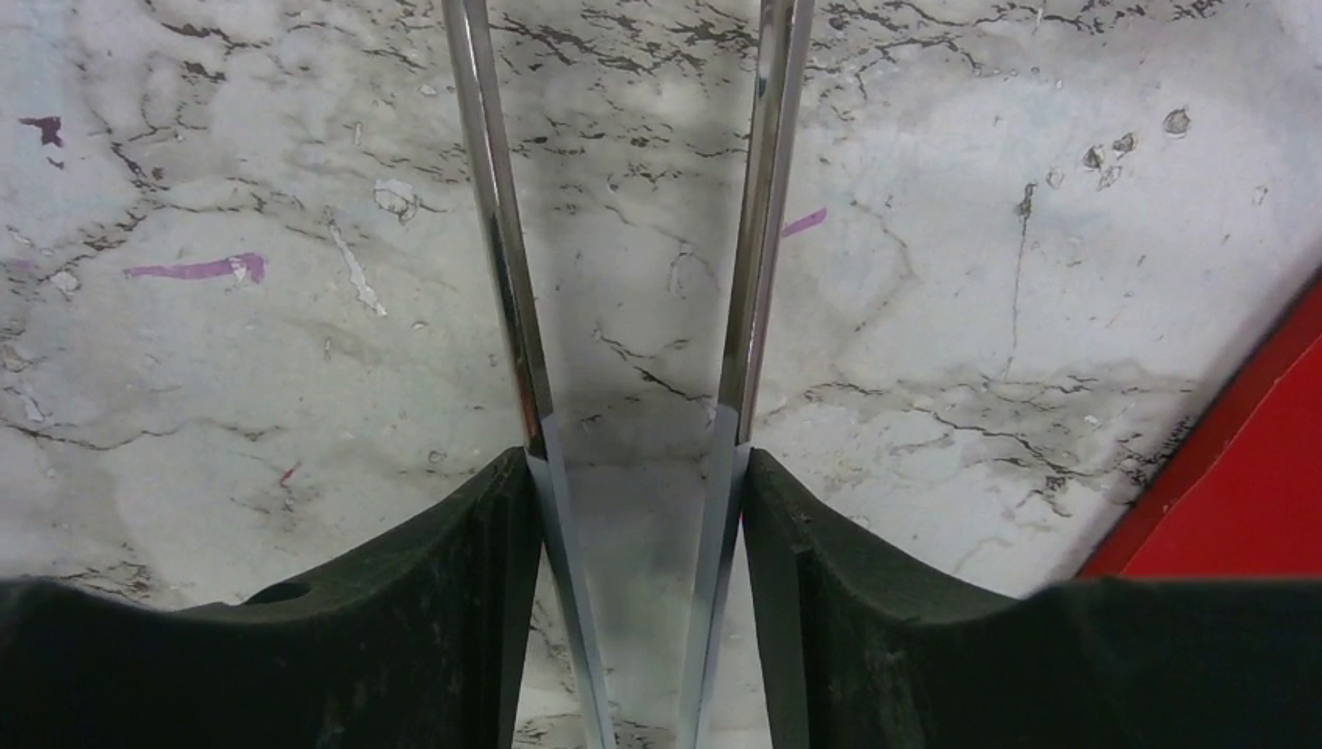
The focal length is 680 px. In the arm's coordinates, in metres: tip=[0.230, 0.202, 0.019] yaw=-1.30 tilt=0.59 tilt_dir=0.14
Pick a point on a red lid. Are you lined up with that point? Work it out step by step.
Red lid: pixel (1247, 500)
Spot straight below the gripper: (639, 450)
Gap right in the picture ≈ 0.158 m
Gap up in the picture ≈ -0.021 m
Picture right, in the arm's axes = (cos(yaw), sin(yaw)) = (cos(-1.30), sin(-1.30)) = (0.267, -0.964)
Picture up, in the arm's axes = (-sin(yaw), cos(yaw)) = (0.964, 0.267)
Move = gap right · picture right + gap up · picture up = 0.158 · (0.267, -0.964) + (-0.021) · (0.964, 0.267) = (0.022, -0.158) m
Target = tip + move = (0.230, 0.202) + (0.022, -0.158) = (0.252, 0.044) m
Distance to move = √(0.022² + (-0.158)²) = 0.160 m
Lined up (within 0.02 m)? 0.160 ≥ 0.02, so no
